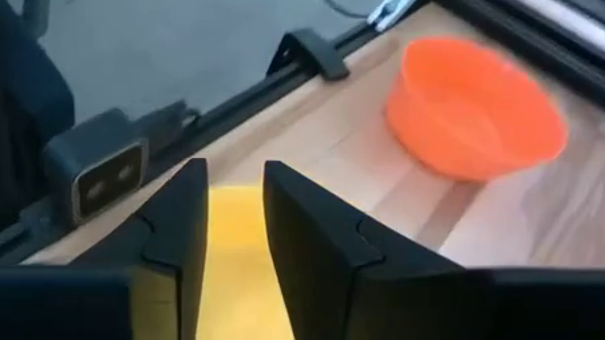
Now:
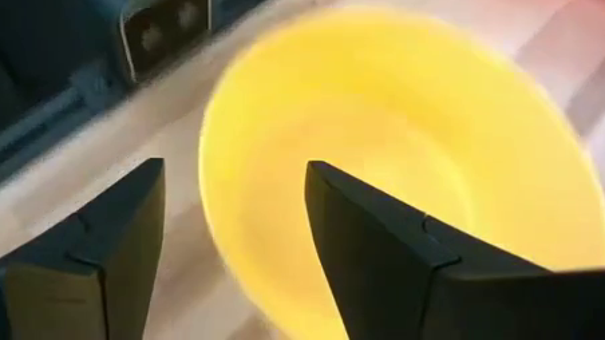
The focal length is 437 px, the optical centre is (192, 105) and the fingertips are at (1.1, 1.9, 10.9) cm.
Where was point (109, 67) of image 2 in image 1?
[55, 209]
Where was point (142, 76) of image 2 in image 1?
[84, 219]
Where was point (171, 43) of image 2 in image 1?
[110, 194]
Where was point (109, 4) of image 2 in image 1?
[67, 166]
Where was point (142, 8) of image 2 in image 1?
[92, 168]
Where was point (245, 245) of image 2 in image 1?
out of view
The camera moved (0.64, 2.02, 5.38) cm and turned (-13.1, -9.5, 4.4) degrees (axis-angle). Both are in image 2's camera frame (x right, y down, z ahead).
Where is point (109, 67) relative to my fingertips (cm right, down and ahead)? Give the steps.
In image 1: (55, 209)
Lens distortion: small
With the camera's turn undone = (55, 209) rotated by (13.1, 9.5, -4.4) degrees = (138, 112)
Shift in y = 112 - 67 = 45 px
Pixels from centre = 112 - 105 = 7 px
Depth = (focal length · move down - pixels from centre · move ahead) / shift = (437 · 2.02 - 7 · 5.38) / 45 = (882.74 - 37.66) / 45 = 845.08 / 45 = 18.8 cm
Right of the camera = (x - centre x) · depth / focal length = (109 - 192) · 18.8 / 437 = -3.6 cm
Down from the camera = (y - centre y) · depth / focal length = (67 - 105) · 18.8 / 437 = -1.6 cm
From the fingertips = (right, down, depth) - fingertips = (-3.6, -1.6, 18.8) - (1.1, 1.9, 10.9) = (-4.7, -3.5, 7.9) cm
Would the fingertips close on that exact spot? no
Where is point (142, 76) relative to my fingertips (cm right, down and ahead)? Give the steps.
In image 1: (84, 219)
Lens distortion: small
With the camera's turn undone = (84, 219) rotated by (13.1, 9.5, -4.4) degrees = (166, 120)
Shift in y = 120 - 76 = 44 px
Pixels from centre = 120 - 105 = 15 px
Depth = (focal length · move down - pixels from centre · move ahead) / shift = (437 · 2.02 - 15 · 5.38) / 44 = (882.74 - 80.7) / 44 = 802.04 / 44 = 18.2 cm
Right of the camera = (x - centre x) · depth / focal length = (142 - 192) · 18.2 / 437 = -2.1 cm
Down from the camera = (y - centre y) · depth / focal length = (76 - 105) · 18.2 / 437 = -1.2 cm
From the fingertips = (right, down, depth) - fingertips = (-2.1, -1.2, 18.2) - (1.1, 1.9, 10.9) = (-3.2, -3.1, 7.3) cm
Would the fingertips close on that exact spot? no
